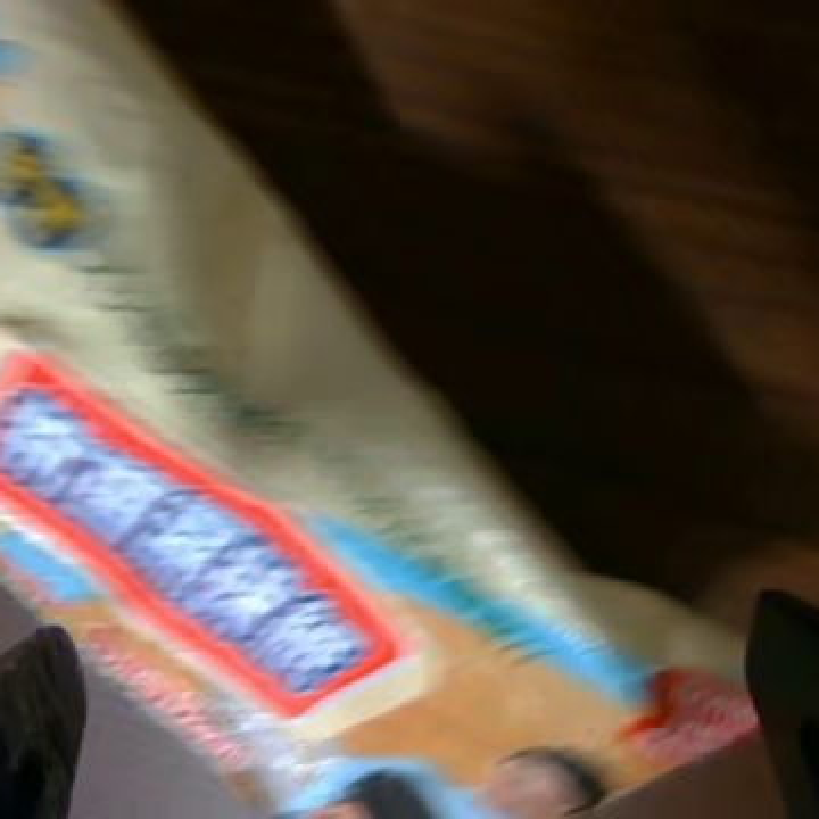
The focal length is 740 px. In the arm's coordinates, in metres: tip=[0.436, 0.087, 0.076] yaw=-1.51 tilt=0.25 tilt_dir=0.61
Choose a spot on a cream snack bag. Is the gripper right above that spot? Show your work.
Cream snack bag: pixel (44, 303)
Where the gripper would land: (417, 578)
Error right in the picture ≈ -0.063 m
Error up in the picture ≈ 0.045 m
Picture right, in the arm's axes = (cos(yaw), sin(yaw)) = (cos(-1.51), sin(-1.51)) = (0.061, -0.998)
Picture up, in the arm's axes = (-sin(yaw), cos(yaw)) = (0.998, 0.061)
Move = error right × picture right + error up × picture up = -0.063 × (0.061, -0.998) + 0.045 × (0.998, 0.061) = (0.041, 0.066) m
Goal = tip + move = (0.436, 0.087) + (0.041, 0.066) = (0.477, 0.153) m
Distance to move = √(0.041² + 0.066²) = 0.078 m
Lined up (within 0.02 m)? 0.078 ≥ 0.02, so no
